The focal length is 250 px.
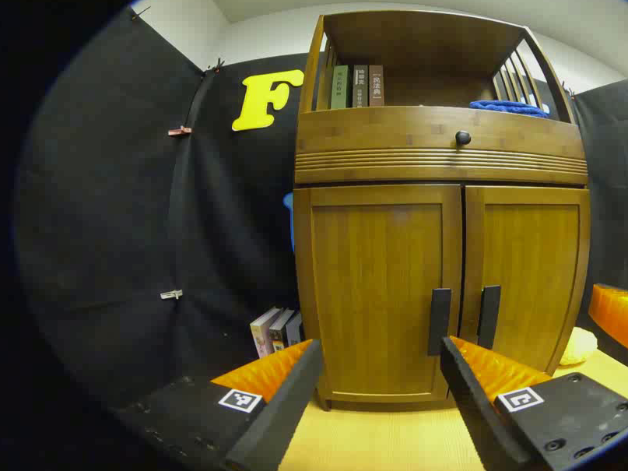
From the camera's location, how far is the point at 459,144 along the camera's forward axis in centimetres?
33.6

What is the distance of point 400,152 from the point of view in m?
0.37

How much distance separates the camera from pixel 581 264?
0.26m

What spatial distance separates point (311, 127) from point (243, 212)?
0.60 meters

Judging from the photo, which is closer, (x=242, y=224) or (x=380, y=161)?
(x=380, y=161)

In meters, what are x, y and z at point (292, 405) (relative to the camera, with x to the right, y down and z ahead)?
(-0.017, 0.092, 0.094)

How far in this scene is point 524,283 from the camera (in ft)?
1.04

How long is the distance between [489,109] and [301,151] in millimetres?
411

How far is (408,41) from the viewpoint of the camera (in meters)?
0.51

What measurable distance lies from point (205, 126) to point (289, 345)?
1.00m

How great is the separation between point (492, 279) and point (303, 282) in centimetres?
33.2

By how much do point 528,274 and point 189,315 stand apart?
3.837ft

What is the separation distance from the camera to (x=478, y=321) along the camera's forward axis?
34.4 cm

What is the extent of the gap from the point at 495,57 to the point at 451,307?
88.9cm

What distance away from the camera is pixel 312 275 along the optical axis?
42.8 centimetres

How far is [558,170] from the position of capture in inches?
10.51

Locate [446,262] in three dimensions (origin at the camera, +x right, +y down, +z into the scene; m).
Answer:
(0.213, 0.054, 0.363)

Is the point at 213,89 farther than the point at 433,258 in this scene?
Yes

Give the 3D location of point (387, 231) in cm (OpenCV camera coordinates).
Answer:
(11.8, -0.7, 39.0)

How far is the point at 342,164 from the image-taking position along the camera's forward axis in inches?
15.72

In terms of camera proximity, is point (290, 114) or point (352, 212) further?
point (290, 114)
